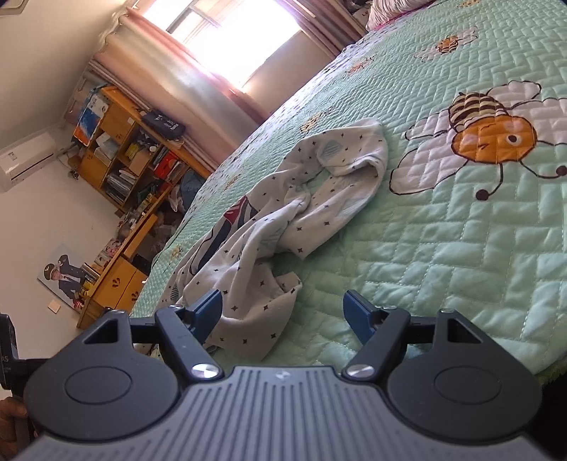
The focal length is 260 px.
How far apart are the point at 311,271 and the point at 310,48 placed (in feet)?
8.377

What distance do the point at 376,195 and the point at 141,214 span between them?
7.547 feet

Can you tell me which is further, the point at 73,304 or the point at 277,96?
the point at 277,96

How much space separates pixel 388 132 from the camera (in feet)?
0.868

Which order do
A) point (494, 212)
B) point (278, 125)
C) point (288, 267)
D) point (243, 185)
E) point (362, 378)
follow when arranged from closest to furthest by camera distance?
point (362, 378), point (494, 212), point (288, 267), point (243, 185), point (278, 125)

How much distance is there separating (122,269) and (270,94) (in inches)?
77.87

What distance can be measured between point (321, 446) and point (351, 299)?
0.290 ft

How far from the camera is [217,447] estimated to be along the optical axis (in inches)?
1.34

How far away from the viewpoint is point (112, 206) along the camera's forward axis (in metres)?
2.391

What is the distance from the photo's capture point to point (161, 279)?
750 millimetres

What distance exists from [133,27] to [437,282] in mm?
3089

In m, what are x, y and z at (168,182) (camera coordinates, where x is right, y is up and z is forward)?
(-1.118, 0.466, 2.356)

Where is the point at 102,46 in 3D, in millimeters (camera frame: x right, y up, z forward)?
(-1951, 1971, 1797)

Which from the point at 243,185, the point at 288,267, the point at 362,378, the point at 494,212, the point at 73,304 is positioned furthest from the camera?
the point at 73,304

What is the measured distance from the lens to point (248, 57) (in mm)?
2202

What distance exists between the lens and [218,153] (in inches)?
95.94

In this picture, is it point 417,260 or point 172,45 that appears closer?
point 417,260

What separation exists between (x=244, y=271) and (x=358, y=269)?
8.5 cm

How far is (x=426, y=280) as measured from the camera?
125mm

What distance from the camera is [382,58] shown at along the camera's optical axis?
1.695 feet

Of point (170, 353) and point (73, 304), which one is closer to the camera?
point (170, 353)

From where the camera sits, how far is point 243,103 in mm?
2278

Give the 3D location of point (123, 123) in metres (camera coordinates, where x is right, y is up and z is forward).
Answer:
(-1.521, 1.015, 2.023)
